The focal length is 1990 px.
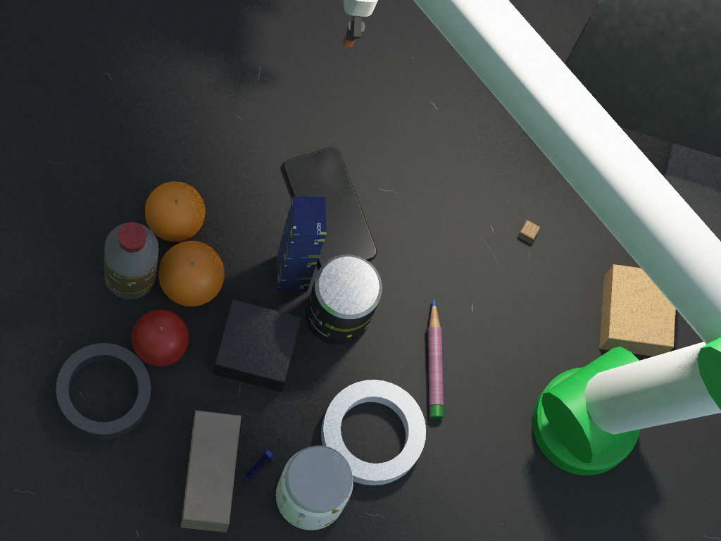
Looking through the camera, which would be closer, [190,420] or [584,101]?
[584,101]

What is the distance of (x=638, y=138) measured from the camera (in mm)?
2375

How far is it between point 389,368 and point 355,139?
0.916ft

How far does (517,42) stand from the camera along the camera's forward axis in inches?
73.84

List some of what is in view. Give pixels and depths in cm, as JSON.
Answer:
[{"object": "phone", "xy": [340, 202], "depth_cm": 229.2}]

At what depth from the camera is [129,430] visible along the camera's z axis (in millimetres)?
2183

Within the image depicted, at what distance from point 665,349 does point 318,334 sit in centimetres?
39.4

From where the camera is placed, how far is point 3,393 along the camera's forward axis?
85.85 inches

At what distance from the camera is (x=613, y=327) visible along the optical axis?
224.6 cm

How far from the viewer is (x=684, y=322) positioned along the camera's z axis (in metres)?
2.31

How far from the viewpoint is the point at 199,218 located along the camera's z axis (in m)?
2.22

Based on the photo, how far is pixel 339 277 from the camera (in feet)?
7.07

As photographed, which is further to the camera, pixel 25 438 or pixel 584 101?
pixel 25 438

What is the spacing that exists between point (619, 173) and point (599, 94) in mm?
411

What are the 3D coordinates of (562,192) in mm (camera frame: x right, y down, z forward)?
(238, -92, 2341)

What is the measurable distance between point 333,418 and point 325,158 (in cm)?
31.3

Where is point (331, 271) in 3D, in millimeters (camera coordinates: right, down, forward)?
(-31, 1, 2157)
